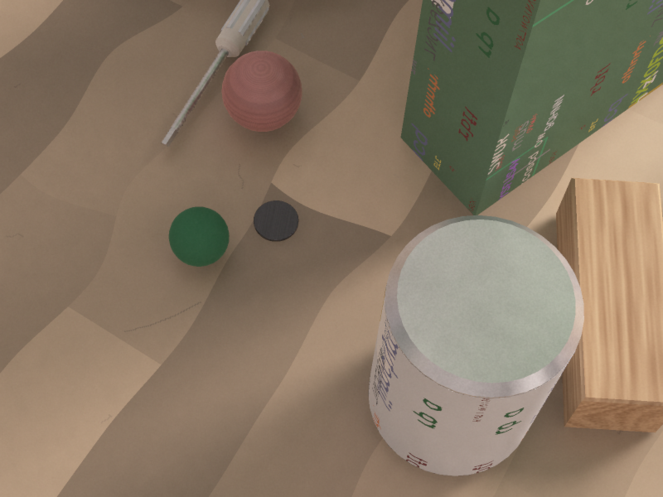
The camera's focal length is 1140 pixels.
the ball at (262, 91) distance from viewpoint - 547 mm
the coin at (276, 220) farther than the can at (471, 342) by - 143 mm
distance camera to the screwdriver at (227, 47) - 588 mm
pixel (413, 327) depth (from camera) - 414 mm
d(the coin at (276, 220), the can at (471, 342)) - 169 mm
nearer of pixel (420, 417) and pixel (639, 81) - pixel (420, 417)
